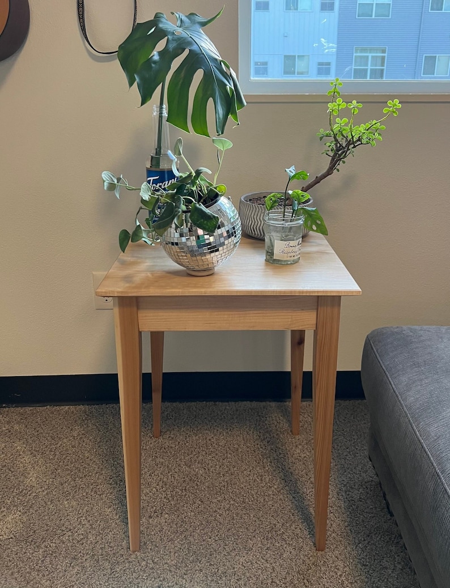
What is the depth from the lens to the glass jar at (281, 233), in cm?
100.8
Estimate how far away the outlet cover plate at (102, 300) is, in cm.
147.1
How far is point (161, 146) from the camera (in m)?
1.085
